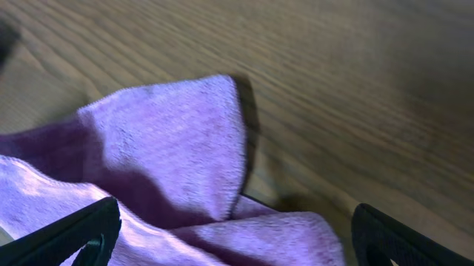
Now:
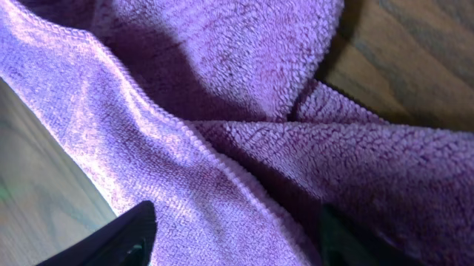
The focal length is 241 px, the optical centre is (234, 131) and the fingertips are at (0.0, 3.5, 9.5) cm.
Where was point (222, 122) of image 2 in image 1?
[187, 226]
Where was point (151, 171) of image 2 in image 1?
out of view
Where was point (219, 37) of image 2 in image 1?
[180, 178]
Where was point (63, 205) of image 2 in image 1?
out of view
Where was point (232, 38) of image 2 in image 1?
[189, 178]
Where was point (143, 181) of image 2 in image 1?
out of view
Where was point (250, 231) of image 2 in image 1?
out of view
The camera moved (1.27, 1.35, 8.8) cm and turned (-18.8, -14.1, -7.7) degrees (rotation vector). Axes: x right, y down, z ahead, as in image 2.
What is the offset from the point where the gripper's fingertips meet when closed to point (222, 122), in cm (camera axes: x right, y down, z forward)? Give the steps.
Match in image 1: (187, 226)
Lens distortion: small
Corrected for the turn = (187, 226) rotated by (18.8, 14.1, 7.7) degrees = (242, 139)
Parallax in x = 242 - 222 = 20 px
Pixels from centre = 242 - 234 = 8 px
Depth = (focal length * move right - pixels from centre * move ahead) / parallax = (241 * 1.27 - 8 * 8.8) / 20 = (306.07 - 70.4) / 20 = 235.67 / 20 = 11.8 cm
Right of the camera = (x - centre x) * depth / focal length = (222 - 234) * 11.8 / 241 = -0.6 cm
Down from the camera = (y - centre y) * depth / focal length = (122 - 131) * 11.8 / 241 = -0.4 cm
From the fingertips = (right, down, depth) - fingertips = (-0.6, -0.4, 11.8) - (0.0, 3.5, 9.5) = (-0.6, -3.9, 2.3) cm
Would the fingertips close on that exact spot? no
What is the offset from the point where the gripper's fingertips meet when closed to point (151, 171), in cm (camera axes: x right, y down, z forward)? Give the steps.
Match in image 1: out of view, so can't triangulate
Depth ~ 13.1 cm
Right of the camera = (x - centre x) * depth / focal length = (151 - 234) * 13.1 / 241 = -4.5 cm
Down from the camera = (y - centre y) * depth / focal length = (171 - 131) * 13.1 / 241 = 2.2 cm
From the fingertips = (right, down, depth) - fingertips = (-4.5, 2.2, 13.1) - (0.0, 3.5, 9.5) = (-4.5, -1.3, 3.6) cm
Would the fingertips close on that exact spot? no
